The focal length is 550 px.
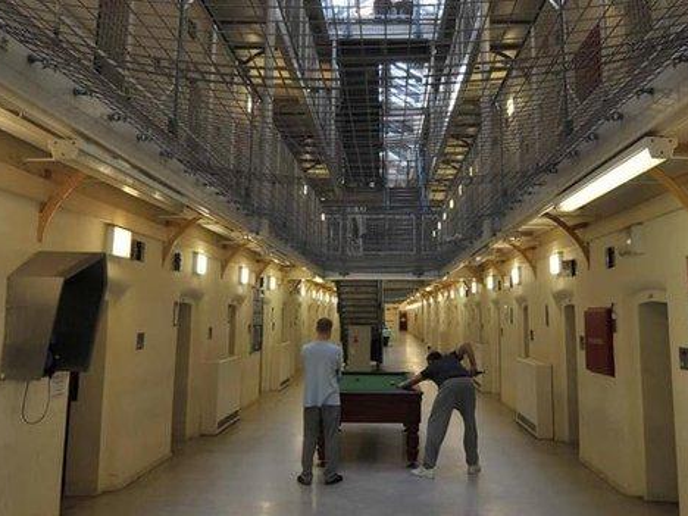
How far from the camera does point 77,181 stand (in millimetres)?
3500

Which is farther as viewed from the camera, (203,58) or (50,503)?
(203,58)

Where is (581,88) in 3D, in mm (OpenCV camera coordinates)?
(2370, -1688, 5479)

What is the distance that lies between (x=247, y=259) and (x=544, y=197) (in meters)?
5.39

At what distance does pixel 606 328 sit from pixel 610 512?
1.59 m

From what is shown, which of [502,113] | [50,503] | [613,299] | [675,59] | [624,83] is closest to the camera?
[675,59]

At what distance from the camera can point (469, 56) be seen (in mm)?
7030

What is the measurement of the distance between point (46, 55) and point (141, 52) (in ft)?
9.45

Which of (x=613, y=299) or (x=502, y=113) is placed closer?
(x=613, y=299)

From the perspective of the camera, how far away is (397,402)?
19.0 feet

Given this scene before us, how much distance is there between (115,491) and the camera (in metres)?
4.82

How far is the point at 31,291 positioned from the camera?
322cm

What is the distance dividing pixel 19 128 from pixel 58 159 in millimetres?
225

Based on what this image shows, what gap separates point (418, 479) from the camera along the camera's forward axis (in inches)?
204

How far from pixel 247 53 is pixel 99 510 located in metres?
7.23

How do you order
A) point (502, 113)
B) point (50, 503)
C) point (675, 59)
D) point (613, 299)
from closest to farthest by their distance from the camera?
point (675, 59)
point (50, 503)
point (613, 299)
point (502, 113)

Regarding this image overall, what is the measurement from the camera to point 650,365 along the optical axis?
4.67 metres

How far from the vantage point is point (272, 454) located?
6.05m

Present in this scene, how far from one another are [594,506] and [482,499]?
0.89 meters

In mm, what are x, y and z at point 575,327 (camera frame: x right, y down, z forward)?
(2675, 798, 6341)

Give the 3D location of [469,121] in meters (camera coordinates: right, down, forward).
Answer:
(2.45, -2.67, 10.72)

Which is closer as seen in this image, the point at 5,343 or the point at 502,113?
the point at 5,343

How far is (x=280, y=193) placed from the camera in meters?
9.24
